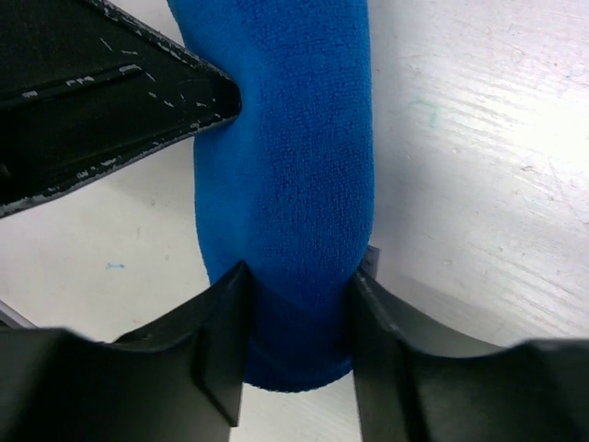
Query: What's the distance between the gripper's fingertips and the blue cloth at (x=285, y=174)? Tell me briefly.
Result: Around 4.5 centimetres, I'd say.
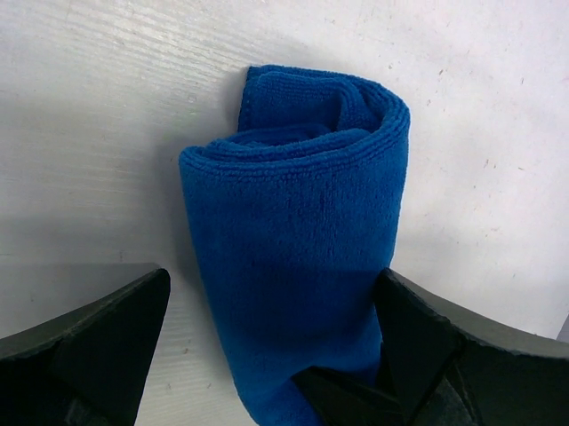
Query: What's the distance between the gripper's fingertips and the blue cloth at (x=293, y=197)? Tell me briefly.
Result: Around 5.4 centimetres, I'd say.
